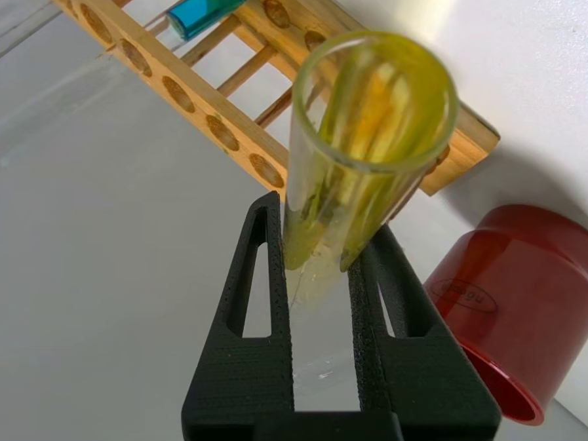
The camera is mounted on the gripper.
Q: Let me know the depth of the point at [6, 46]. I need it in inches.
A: 16.3
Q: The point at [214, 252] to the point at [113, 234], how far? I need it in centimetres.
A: 9.6
